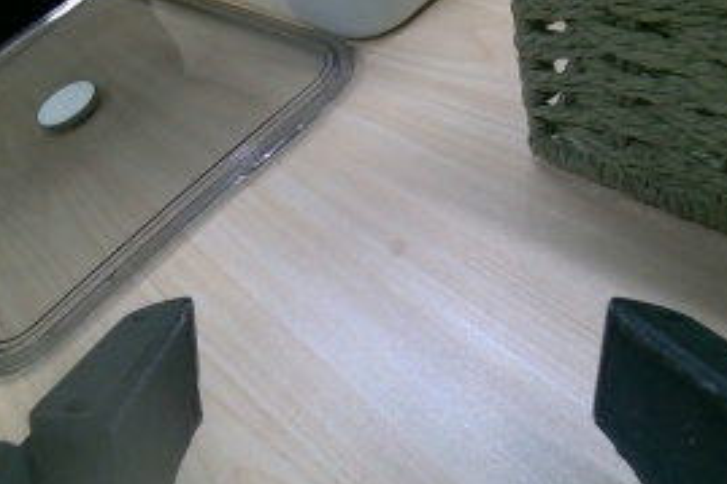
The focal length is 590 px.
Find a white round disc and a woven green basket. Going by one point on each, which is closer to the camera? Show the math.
White round disc: pixel (68, 104), depth ≈ 31.8 cm
Woven green basket: pixel (722, 87), depth ≈ 12.2 cm
Comparison: 12.2 < 31.8
Answer: woven green basket
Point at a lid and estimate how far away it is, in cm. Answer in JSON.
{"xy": [82, 141], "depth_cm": 29.9}
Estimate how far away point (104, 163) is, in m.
0.279
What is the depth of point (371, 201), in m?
0.201
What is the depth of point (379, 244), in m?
0.189
